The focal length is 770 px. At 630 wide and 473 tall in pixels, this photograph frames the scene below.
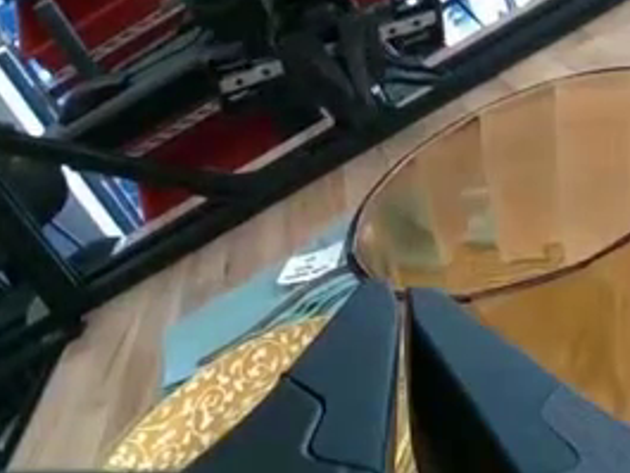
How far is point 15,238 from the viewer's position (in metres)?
0.768

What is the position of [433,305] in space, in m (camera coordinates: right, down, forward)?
(0.015, 0.008, 0.096)

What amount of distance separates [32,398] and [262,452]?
2.206 ft

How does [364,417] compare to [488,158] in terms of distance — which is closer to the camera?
[364,417]

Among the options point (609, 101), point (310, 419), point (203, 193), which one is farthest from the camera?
point (203, 193)

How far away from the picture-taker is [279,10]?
56.0 cm

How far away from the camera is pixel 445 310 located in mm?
94

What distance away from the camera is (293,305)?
55.1cm

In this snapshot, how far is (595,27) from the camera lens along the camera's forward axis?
2.287 ft

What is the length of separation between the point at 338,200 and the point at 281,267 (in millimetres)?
92

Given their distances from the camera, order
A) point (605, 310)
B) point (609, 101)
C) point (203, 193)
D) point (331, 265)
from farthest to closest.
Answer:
1. point (203, 193)
2. point (331, 265)
3. point (609, 101)
4. point (605, 310)

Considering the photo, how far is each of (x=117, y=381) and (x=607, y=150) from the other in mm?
489

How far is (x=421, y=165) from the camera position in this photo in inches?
7.76

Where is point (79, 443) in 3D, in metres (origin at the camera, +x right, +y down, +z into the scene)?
(-0.165, 0.145, 0.552)

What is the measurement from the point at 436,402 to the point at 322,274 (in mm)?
484

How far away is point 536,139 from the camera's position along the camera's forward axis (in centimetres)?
20.4

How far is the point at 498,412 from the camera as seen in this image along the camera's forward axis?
2.70 inches

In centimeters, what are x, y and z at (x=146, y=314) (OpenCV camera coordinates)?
(-15.1, 6.9, 69.8)

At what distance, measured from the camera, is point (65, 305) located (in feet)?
2.608

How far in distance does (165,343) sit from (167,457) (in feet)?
0.551

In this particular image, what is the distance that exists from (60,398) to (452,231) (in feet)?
1.729

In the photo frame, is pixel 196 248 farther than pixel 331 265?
Yes

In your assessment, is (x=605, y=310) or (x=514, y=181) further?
(x=514, y=181)
